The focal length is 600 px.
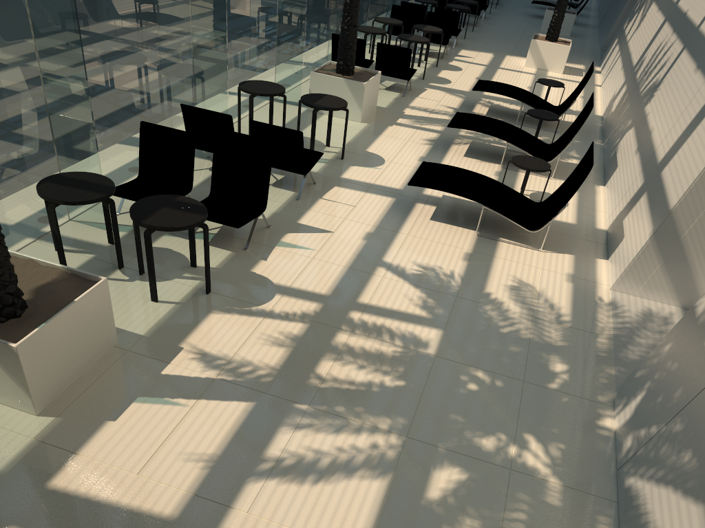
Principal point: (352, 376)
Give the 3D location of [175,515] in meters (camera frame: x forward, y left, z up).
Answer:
(3.89, 1.14, -0.91)

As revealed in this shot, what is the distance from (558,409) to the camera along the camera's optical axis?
17.0ft

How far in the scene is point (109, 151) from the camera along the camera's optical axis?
697 centimetres

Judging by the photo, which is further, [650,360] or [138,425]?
[650,360]

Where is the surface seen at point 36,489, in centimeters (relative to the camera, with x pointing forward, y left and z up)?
(392, 206, -74)

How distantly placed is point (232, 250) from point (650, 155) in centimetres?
560

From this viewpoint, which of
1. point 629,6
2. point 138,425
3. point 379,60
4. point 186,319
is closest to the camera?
point 138,425

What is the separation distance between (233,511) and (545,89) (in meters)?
13.7

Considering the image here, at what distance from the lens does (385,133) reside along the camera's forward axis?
10216 mm

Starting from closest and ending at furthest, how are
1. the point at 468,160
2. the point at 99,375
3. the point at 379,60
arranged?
the point at 99,375
the point at 468,160
the point at 379,60

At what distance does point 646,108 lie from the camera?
9349 millimetres

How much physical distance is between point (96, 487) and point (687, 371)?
422 centimetres

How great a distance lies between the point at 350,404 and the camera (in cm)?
490

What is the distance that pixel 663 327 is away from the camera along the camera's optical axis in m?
6.41

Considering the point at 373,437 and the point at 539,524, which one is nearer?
the point at 539,524

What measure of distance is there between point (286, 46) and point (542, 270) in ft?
21.2

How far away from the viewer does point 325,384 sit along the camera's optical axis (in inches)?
199

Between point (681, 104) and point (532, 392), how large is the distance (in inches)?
197

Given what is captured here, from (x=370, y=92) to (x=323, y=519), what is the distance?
8.83 m

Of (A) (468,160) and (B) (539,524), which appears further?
(A) (468,160)

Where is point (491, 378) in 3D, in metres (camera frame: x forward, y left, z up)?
(5.39, -1.25, -0.03)

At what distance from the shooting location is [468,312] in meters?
6.18

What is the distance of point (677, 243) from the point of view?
6392 millimetres
